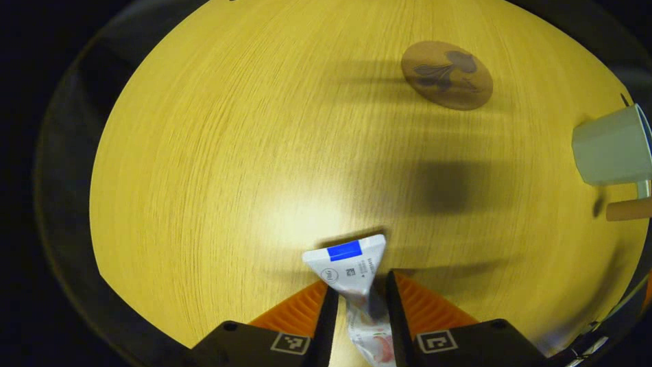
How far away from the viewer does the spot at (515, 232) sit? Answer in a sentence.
That's 4.8 inches.
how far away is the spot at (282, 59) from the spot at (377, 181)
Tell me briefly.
Straight line: 5.8 inches.
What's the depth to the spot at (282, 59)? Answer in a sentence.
The spot at (282, 59) sits about 6.4 inches away.
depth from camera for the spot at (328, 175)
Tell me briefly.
5.8 inches, roughly.
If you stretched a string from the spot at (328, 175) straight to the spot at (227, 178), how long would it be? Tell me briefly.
approx 3.1 inches
